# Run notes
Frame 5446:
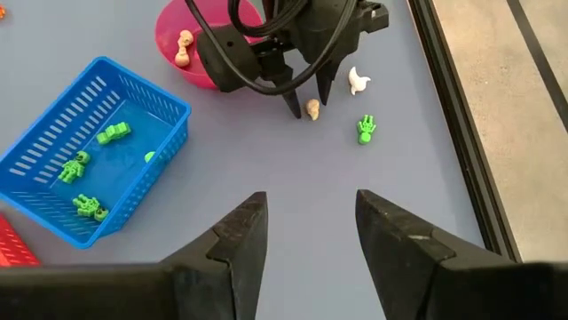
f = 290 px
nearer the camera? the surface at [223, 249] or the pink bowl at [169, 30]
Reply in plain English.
That would be the surface at [223, 249].
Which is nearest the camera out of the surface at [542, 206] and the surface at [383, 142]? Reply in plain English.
The surface at [383, 142] is nearer the lens.
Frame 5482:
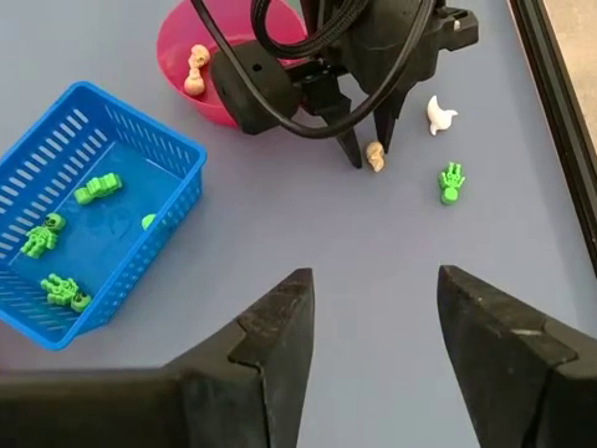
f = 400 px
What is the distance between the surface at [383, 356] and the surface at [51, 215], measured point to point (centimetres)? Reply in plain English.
Roughly 26.6 centimeters.
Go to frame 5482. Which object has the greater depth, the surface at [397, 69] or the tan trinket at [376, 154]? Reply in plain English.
My answer is the tan trinket at [376, 154].
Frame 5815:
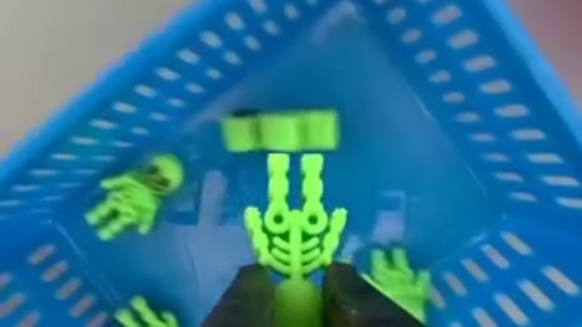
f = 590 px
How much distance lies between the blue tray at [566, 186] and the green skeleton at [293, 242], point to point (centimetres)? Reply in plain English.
Around 7.9 centimeters, point to point.
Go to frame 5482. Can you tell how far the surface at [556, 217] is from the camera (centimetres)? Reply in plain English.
Close to 32.2 centimeters.
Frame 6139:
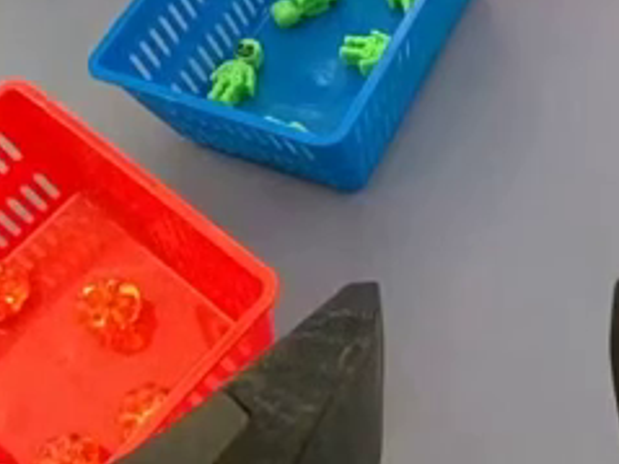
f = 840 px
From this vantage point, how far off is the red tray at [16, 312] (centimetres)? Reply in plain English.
Maybe 34.5 centimeters.
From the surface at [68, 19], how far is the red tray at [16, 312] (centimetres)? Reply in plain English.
Somewhere around 16.3 centimeters.
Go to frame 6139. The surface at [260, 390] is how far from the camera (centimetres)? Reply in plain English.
7.7 centimeters or so.
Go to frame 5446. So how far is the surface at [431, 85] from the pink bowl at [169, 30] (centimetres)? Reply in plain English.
My estimate is 32.9 centimeters.
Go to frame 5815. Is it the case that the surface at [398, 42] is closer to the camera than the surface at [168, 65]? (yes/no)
no
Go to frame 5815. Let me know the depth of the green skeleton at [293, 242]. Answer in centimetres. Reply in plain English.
I'd say 10.4 centimeters.
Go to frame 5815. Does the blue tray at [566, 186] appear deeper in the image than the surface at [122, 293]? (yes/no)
no
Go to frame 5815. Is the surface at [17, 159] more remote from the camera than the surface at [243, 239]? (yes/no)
no
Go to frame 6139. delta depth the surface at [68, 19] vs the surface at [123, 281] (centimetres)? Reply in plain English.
Looks like 9.3 centimeters.
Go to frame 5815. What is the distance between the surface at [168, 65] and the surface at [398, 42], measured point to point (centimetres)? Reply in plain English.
Just about 7.2 centimeters.
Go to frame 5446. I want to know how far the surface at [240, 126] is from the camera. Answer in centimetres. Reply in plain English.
33.3 centimeters from the camera.
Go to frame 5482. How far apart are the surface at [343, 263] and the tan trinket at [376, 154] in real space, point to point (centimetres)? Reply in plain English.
Looks like 9.2 centimeters.
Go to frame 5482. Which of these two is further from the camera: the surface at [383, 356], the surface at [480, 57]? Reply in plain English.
The surface at [480, 57] is further.
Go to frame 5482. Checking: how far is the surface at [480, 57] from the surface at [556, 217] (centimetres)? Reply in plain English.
roughly 16.7 centimeters
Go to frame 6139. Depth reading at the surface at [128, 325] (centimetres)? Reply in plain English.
32.8 centimeters.
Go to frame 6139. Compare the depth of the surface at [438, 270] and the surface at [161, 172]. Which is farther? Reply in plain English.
The surface at [161, 172] is deeper.
